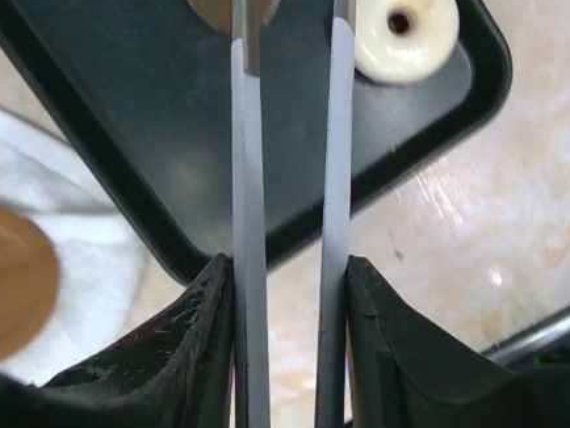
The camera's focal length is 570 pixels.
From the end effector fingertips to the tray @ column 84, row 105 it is 24 centimetres.
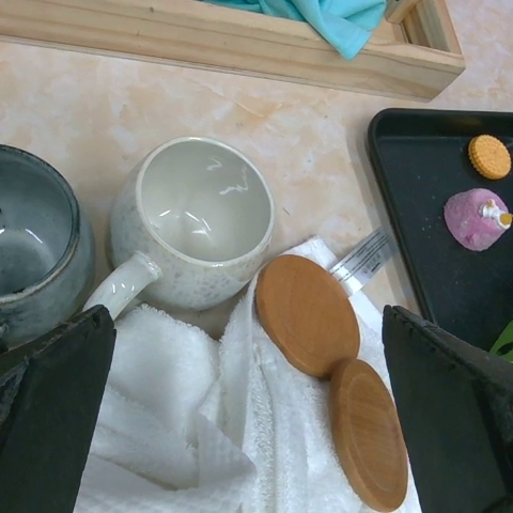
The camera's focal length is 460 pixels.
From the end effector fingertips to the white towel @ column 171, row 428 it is 10 centimetres.
